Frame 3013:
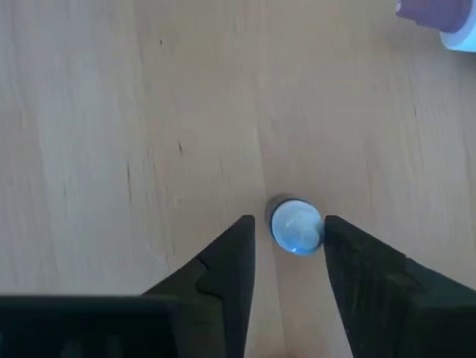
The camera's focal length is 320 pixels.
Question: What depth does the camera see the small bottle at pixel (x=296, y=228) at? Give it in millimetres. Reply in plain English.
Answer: Its depth is about 100 millimeters.

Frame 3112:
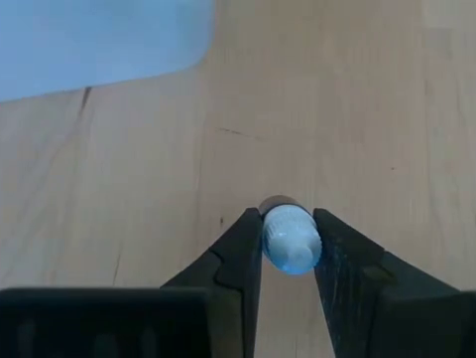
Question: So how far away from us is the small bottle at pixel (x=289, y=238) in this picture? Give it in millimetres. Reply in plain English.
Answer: Depth: 88 millimeters.

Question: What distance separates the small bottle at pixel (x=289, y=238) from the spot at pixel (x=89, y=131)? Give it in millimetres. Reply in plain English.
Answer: The distance is about 95 millimeters.

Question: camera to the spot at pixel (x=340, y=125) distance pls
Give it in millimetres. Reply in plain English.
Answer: It's roughly 132 millimeters from the lens.

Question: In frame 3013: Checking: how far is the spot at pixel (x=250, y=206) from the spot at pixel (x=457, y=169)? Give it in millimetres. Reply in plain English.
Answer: It comes to 96 millimeters.

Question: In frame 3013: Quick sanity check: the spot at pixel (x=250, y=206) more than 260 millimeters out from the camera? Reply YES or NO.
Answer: NO

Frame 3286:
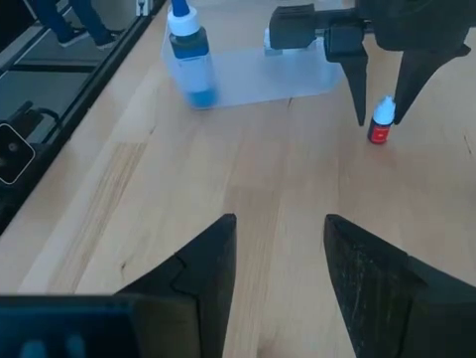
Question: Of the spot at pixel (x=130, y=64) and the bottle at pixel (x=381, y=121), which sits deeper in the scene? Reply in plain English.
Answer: I'd go with the spot at pixel (x=130, y=64).

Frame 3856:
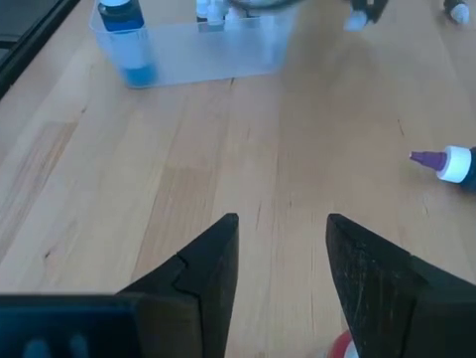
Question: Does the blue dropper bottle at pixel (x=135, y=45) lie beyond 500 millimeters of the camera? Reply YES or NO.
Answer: NO

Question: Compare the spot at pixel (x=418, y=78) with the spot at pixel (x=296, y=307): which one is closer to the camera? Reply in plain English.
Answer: The spot at pixel (x=296, y=307) is the nearer one.

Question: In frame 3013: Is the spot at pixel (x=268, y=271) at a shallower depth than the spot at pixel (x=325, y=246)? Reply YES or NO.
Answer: NO

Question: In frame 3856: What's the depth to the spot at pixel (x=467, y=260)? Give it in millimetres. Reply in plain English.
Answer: The depth is 218 millimeters.

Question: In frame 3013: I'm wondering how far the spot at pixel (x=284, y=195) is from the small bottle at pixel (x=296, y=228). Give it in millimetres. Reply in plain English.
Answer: I get 41 millimeters.

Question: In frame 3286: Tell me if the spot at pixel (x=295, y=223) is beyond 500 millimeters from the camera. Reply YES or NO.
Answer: NO

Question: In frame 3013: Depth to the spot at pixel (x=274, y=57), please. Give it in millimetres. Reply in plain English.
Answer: 138 millimeters.

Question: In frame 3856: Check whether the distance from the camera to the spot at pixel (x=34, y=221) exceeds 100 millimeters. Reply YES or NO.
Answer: YES

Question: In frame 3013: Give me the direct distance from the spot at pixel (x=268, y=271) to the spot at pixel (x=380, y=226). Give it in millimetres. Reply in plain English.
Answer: Estimated: 54 millimeters.

